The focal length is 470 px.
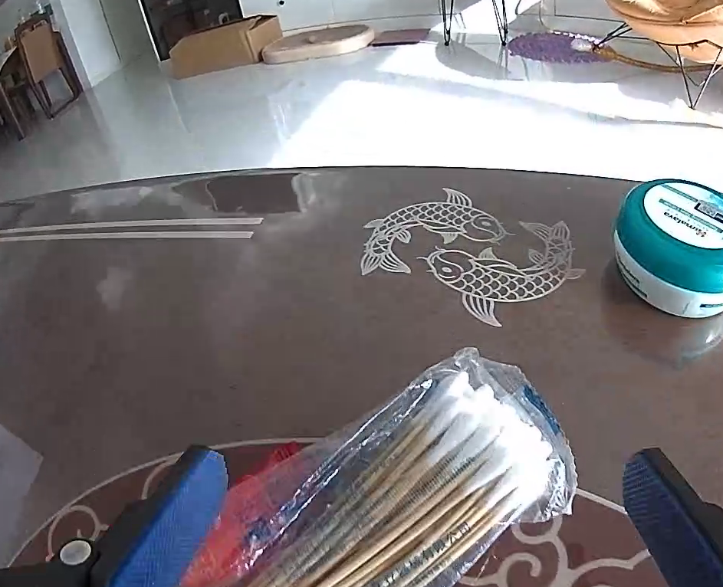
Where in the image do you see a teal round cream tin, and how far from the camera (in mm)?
(685,247), 169 mm

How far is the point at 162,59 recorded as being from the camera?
3194 mm

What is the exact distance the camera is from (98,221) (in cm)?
36.8

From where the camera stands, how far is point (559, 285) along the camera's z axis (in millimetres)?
214

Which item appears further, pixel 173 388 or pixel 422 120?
pixel 422 120

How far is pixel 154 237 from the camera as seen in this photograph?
324 mm

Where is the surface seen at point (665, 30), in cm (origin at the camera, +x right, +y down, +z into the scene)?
(91.8, -85.4, 108.5)

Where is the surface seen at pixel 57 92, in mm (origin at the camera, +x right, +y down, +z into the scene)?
(-2969, -1927, 3547)

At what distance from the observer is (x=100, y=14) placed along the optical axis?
356.0 cm

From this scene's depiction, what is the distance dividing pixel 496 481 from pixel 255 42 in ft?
9.704

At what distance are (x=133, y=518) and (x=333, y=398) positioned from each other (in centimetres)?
12.3

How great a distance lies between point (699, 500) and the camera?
0.071 m

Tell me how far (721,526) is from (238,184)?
0.352 meters

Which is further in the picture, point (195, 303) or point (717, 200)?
point (195, 303)

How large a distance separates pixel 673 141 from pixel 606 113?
0.869ft

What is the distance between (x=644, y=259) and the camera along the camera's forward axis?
0.600 feet

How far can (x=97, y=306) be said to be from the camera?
28.3 cm

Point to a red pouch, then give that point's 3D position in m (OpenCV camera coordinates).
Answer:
(231, 524), at (-0.043, 0.071, 0.131)

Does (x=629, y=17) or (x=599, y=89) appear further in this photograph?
(x=599, y=89)
